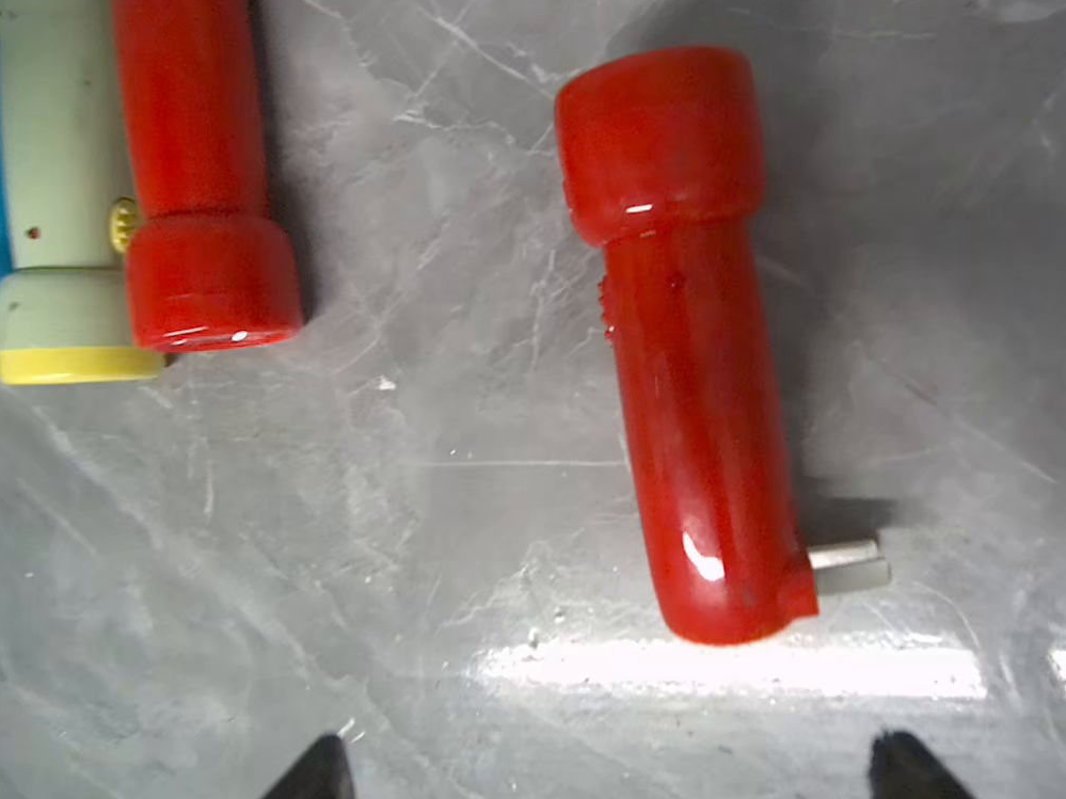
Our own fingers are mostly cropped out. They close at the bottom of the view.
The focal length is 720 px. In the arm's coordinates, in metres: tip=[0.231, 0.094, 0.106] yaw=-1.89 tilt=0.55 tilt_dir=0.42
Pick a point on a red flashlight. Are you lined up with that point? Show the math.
Red flashlight: at (688, 363)
Where the gripper would land: (714, 598)
Gap right in the picture: about -0.006 m
Gap up in the picture: about 0.047 m
Picture right, in the arm's axes = (cos(yaw), sin(yaw)) = (cos(-1.89), sin(-1.89)) = (-0.314, -0.949)
Picture up, in the arm's axes = (-sin(yaw), cos(yaw)) = (0.949, -0.314)
Move = gap right * picture right + gap up * picture up = -0.006 * (-0.314, -0.949) + 0.047 * (0.949, -0.314) = (0.046, -0.009) m
New position = tip + move = (0.231, 0.094) + (0.046, -0.009) = (0.277, 0.085) m
Length of the move = sqrt(0.046^2 + (-0.009)^2) = 0.047 m
Lined up (within 0.02 m)? 0.047 >= 0.02, so no
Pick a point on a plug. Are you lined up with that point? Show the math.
Plug: at (850, 569)
Where the gripper would land: (714, 598)
Gap right in the picture: about 0.026 m
Gap up in the picture: about -0.001 m
Picture right, in the arm's axes = (cos(yaw), sin(yaw)) = (cos(-1.89), sin(-1.89)) = (-0.314, -0.949)
Picture up, in the arm's axes = (-sin(yaw), cos(yaw)) = (0.949, -0.314)
Move = gap right * picture right + gap up * picture up = 0.026 * (-0.314, -0.949) + (-0.001) * (0.949, -0.314) = (-0.009, -0.024) m
New position = tip + move = (0.231, 0.094) + (-0.009, -0.024) = (0.222, 0.070) m
Length of the move = sqrt((-0.009)^2 + (-0.024)^2) = 0.026 m
Lined up (within 0.02 m)? 0.026 >= 0.02, so no
